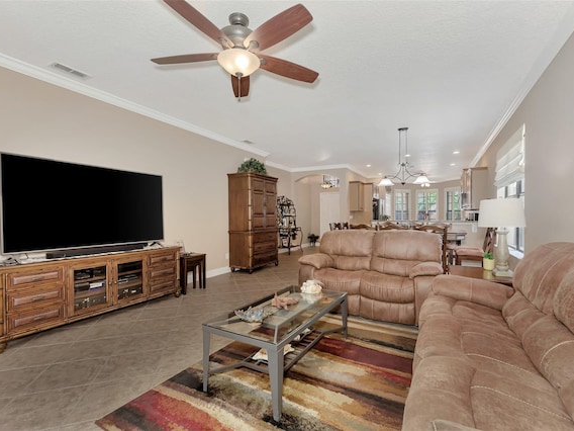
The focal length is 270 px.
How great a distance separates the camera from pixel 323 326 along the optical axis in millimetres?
2768

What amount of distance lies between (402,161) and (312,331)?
6.34 metres

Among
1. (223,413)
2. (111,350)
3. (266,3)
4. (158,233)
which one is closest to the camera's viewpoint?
(223,413)

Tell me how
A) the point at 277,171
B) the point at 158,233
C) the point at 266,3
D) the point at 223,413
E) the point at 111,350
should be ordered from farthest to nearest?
the point at 277,171 → the point at 158,233 → the point at 111,350 → the point at 266,3 → the point at 223,413

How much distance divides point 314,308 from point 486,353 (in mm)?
1236

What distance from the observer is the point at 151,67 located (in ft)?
9.54

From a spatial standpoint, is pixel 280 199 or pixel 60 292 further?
pixel 280 199

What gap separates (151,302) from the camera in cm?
380

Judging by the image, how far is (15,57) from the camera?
2.79 metres

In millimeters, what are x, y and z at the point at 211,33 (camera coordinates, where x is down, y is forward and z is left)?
(-1280, 1903, 526)

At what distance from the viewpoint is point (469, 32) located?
2192 millimetres

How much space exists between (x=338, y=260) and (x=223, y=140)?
3.48 metres

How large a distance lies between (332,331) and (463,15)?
2.85 metres

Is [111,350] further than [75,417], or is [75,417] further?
[111,350]

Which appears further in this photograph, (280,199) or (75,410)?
(280,199)

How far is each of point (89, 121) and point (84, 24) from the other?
1.49 m

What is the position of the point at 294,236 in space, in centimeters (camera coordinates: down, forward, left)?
(70, 900, -28)

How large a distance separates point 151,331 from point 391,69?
375 centimetres

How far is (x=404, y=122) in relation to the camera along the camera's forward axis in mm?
4416

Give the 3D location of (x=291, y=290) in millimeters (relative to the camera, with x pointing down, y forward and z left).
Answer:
(765, 2701, -53)

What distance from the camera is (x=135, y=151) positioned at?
398 centimetres

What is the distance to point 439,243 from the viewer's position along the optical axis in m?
3.06

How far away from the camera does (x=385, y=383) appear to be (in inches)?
71.4
